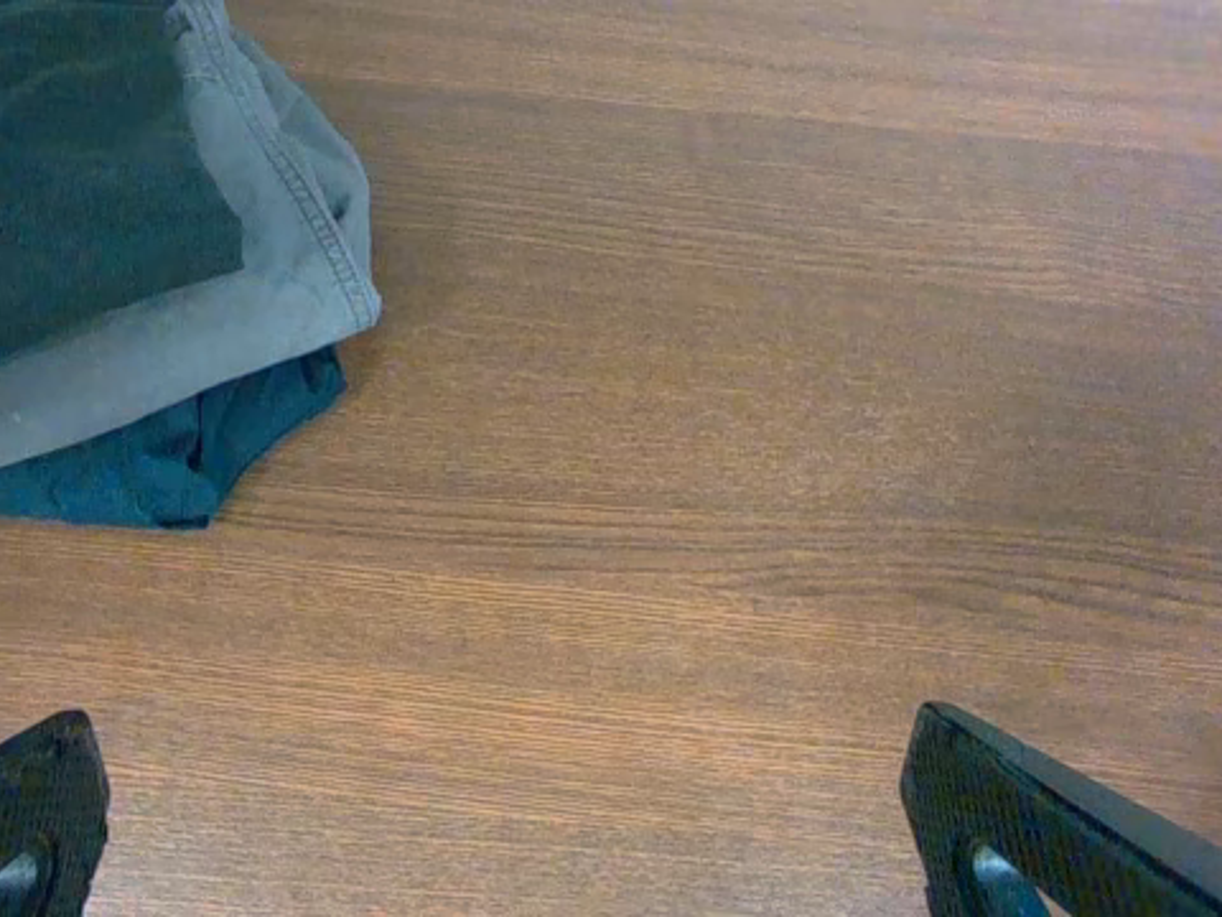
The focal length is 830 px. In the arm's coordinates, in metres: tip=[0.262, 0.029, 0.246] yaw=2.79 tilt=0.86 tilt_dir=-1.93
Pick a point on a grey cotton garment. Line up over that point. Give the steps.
Grey cotton garment: pixel (77, 355)
Spot straight below the gripper: (498, 792)
Offset right in the image: about -0.165 m
Offset up in the image: about 0.150 m
Image right, in the arm's axes = (cos(yaw), sin(yaw)) = (cos(2.79), sin(2.79)) = (-0.939, 0.344)
Image up, in the arm's axes = (-sin(yaw), cos(yaw)) = (-0.344, -0.939)
Move = offset right * image right + offset up * image up = -0.165 * (-0.939, 0.344) + 0.150 * (-0.344, -0.939) = (0.103, -0.198) m
Target = tip + move = (0.262, 0.029) + (0.103, -0.198) = (0.365, -0.169) m
Distance to move = sqrt(0.103^2 + (-0.198)^2) = 0.223 m
Lined up to begin with (within 0.02 m)? 0.223 >= 0.02, so no
